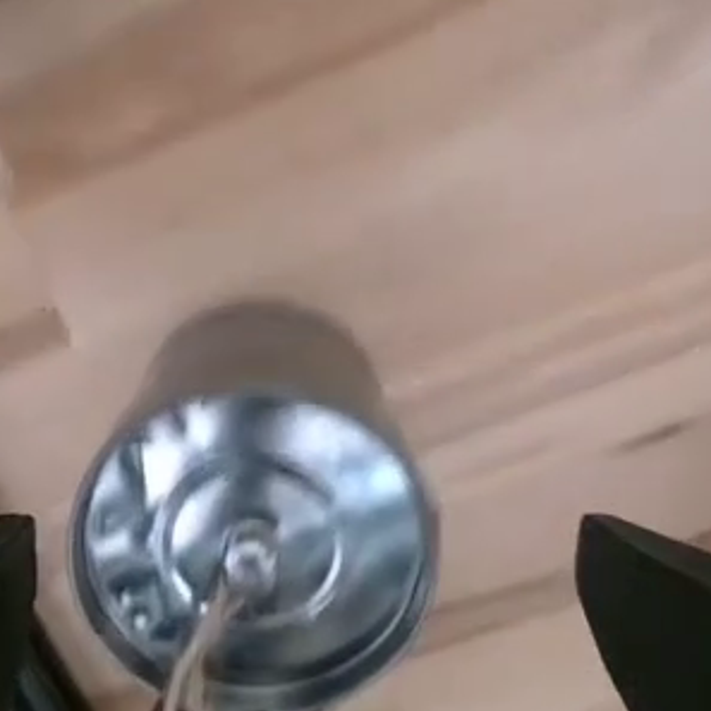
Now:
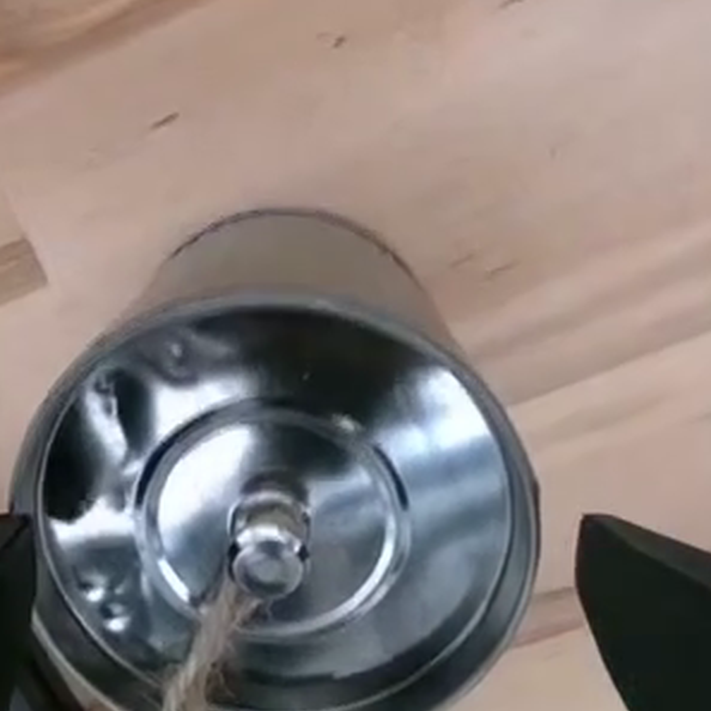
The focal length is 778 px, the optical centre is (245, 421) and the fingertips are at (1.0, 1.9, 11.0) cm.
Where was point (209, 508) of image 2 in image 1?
[207, 535]
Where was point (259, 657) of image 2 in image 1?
[243, 643]
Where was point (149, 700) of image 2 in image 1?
[163, 674]
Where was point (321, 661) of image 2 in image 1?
[288, 646]
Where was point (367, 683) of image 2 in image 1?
[321, 663]
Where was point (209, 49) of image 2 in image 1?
[210, 168]
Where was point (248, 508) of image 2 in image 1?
[236, 534]
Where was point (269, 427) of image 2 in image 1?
[249, 475]
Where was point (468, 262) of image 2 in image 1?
[403, 335]
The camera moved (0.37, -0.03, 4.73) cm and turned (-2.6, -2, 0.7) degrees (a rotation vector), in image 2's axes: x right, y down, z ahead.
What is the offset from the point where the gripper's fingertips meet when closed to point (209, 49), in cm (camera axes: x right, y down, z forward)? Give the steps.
Match in image 1: (210, 168)
Lens distortion: small
Without the rotation = (210, 168) rotated by (2.6, 2, -0.7) degrees = (233, 129)
Parallax in y = 129 − 49 = 80 px
Pixels from centre = 129 − 421 = -292 px
Depth = (focal length × move down − pixels from centre × move ahead) ÷ parallax = (778 × (-0.03) − (-292) × 4.73) ÷ 80 = (-23.34 − (-1381.16)) ÷ 80 = 1357.82 ÷ 80 = 17.0 cm
Right of the camera = (x − centre x) × depth ÷ focal length = (209 − 245) × 17.0 ÷ 778 = -0.8 cm
Down from the camera = (y − centre y) × depth ÷ focal length = (49 − 421) × 17.0 ÷ 778 = -8.1 cm
From the fingertips = (right, down, depth) − fingertips = (-0.8, -8.1, 17.0) − (1.0, 1.9, 11.0) = (-1.8, -10.0, 6.0) cm
Between the fingers? no
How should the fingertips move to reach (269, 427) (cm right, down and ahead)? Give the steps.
Match in image 1: (249, 475)
Lens distortion: too large to triangulate
Depth ≈ 10.6 cm
Right of the camera = (x − centre x) × depth ÷ focal length = (269 − 245) × 10.6 ÷ 778 = 0.3 cm
Down from the camera = (y − centre y) × depth ÷ focal length = (427 − 421) × 10.6 ÷ 778 = 0.1 cm
From the fingertips = (right, down, depth) − fingertips = (0.3, 0.1, 10.6) − (1.0, 1.9, 11.0) = (-0.7, -1.8, -0.4) cm
Between the fingers? no
